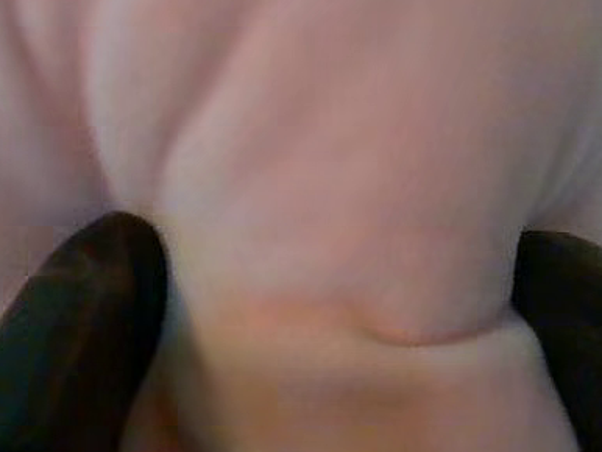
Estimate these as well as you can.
* **pixel column 337, row 208 observed depth:** 0.074 m
* **pixel column 440, row 222 distance from lens:** 0.074 m
* **pixel column 517, row 248–pixel column 440, row 222 distance:** 0.016 m
* **pixel column 451, row 158 distance from viewpoint:** 0.073 m
